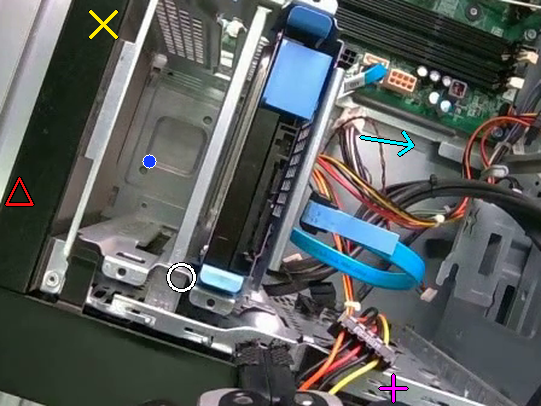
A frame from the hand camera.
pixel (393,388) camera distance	0.184 m
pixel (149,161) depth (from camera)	0.333 m
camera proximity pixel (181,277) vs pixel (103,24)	pixel (103,24)
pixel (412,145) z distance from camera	0.353 m
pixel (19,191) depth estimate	0.160 m
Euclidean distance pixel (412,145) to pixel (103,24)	0.250 m
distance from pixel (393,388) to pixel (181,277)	0.090 m
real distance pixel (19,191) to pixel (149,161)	0.175 m
